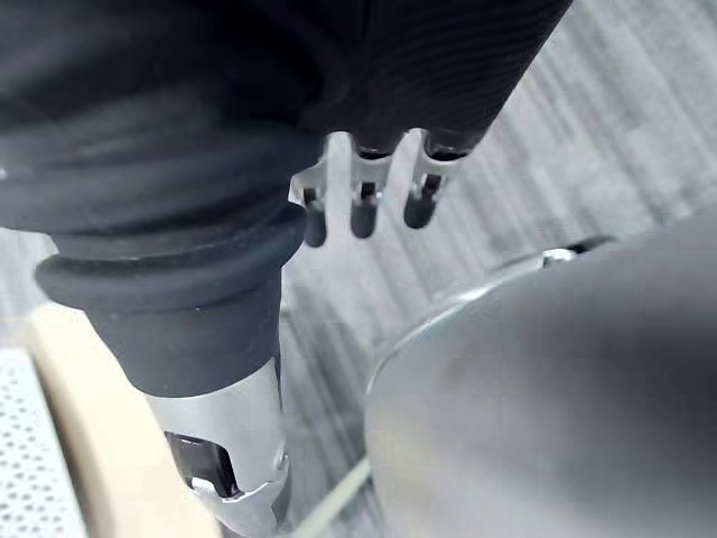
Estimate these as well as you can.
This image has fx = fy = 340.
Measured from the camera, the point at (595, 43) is 53.9 centimetres away.
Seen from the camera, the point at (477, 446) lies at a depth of 11.4 centimetres.
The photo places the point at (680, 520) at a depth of 8.1 centimetres.
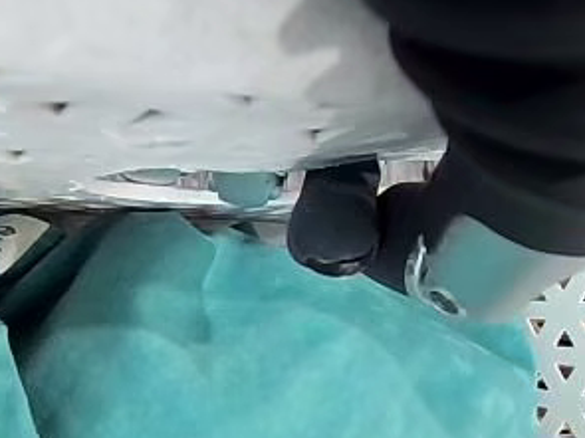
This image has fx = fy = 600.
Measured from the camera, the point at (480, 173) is 7.9 centimetres away.
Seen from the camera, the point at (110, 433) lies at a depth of 13.2 centimetres.
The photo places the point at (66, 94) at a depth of 6.7 centimetres.
